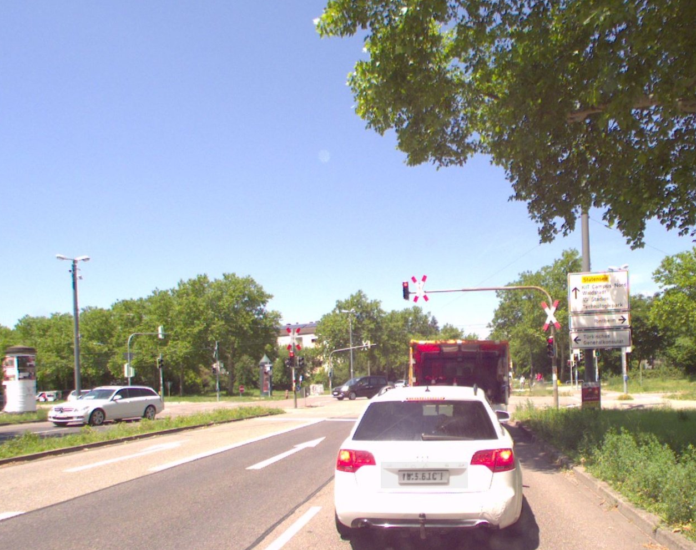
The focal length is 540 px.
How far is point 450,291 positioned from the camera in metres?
25.2

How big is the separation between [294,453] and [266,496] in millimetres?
4292

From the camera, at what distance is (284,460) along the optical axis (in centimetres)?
993

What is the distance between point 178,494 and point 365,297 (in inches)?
2839

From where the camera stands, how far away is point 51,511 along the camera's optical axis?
21.9 ft

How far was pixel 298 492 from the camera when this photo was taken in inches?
272

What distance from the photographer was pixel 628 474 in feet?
18.1

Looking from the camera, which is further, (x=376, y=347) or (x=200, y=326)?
(x=376, y=347)

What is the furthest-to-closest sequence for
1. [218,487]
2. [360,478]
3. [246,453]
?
[246,453], [218,487], [360,478]

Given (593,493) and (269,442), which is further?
(269,442)

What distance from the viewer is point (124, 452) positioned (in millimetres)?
12324

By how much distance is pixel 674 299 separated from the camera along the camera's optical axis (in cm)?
4635

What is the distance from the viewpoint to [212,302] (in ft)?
236

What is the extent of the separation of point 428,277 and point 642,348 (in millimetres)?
45300

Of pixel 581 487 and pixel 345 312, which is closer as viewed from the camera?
pixel 581 487

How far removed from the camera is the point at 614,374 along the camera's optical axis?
57535 millimetres

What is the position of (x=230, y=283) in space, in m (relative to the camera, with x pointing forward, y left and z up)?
(73.41, 14.53, -1.47)

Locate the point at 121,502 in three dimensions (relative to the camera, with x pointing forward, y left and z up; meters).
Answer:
(6.93, 2.82, -2.85)

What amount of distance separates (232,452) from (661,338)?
195 feet

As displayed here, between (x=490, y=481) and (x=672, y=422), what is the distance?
33.5 ft

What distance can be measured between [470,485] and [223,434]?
12911 millimetres

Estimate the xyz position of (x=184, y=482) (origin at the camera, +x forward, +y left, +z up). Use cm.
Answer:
(821, 244, -311)

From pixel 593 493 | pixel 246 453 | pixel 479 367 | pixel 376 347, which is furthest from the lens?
pixel 376 347
